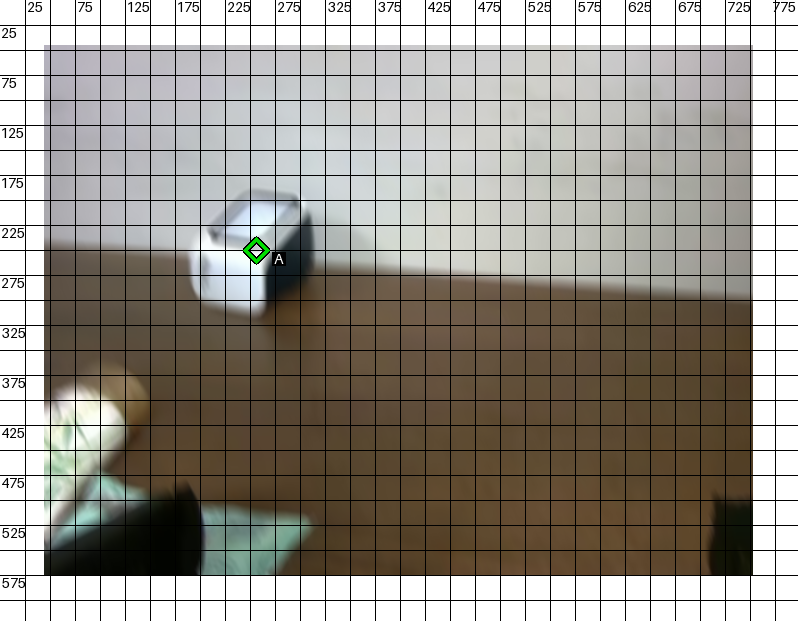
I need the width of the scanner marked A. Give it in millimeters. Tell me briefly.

The scanner marked A is roughly 125 millimetres across.

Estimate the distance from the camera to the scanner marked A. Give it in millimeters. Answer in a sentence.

The scanner marked A is at a depth of 516 millimetres.

